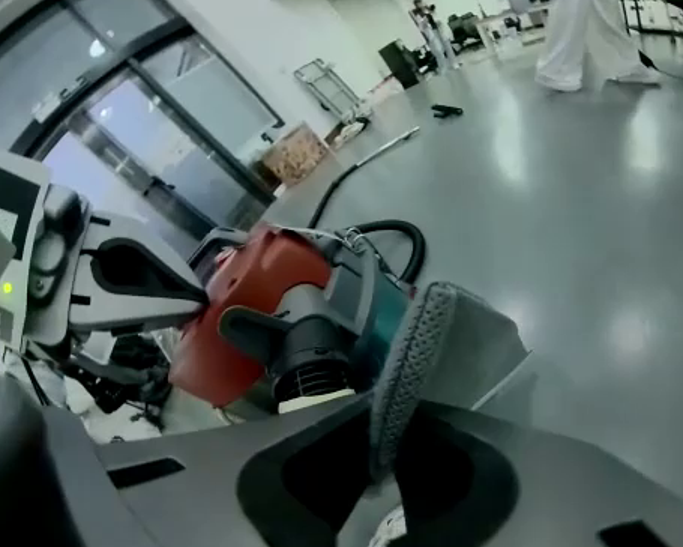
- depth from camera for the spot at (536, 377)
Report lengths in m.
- Looking through the camera, the spot at (536, 377) is about 0.29 metres away.
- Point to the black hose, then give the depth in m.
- (419, 248), 0.64 metres
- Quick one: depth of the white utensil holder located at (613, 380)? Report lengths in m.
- I can't find the white utensil holder in this picture.
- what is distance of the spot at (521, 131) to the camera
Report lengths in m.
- Relative to the camera, the spot at (521, 131) sits at a depth of 0.69 metres.
